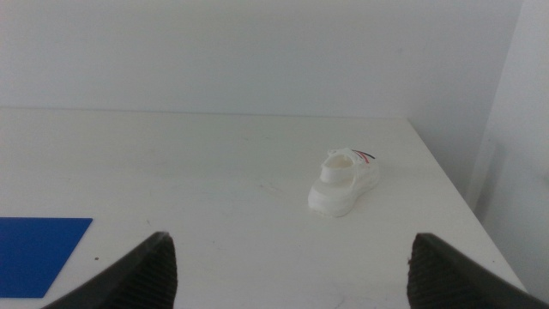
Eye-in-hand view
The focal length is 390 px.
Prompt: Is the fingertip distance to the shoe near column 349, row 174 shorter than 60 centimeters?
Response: yes

